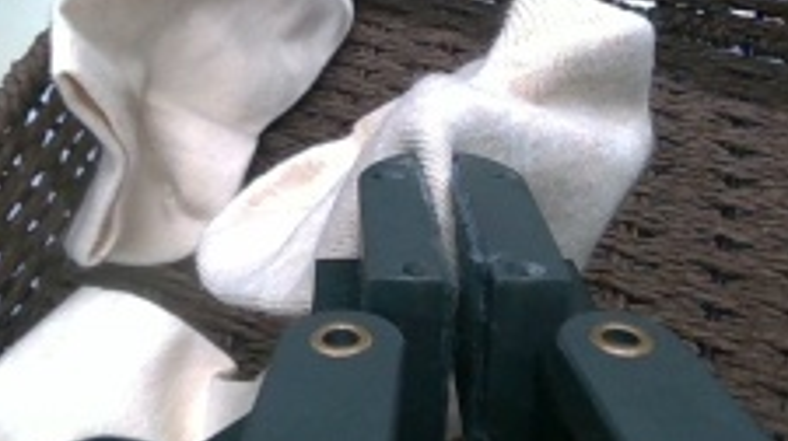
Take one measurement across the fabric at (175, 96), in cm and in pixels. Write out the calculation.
Actual size ≈ 7.1 cm
Opposite edges: (57, 13), (252, 150)
Size in the image = √((252 − 57)² + (150 − 13)²) = 238 px
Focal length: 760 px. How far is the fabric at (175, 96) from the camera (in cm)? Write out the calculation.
Distance = focal length × actual size ÷ size in the image = 760 × 7.1 ÷ 238 = 22.7 cm
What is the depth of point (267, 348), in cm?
21.7
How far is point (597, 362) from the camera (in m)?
0.07
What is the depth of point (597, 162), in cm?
13.2
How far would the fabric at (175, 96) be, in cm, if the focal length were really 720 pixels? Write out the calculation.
Distance = focal length × actual size ÷ size in the image = 720 × 7.1 ÷ 238 = 21.5 cm
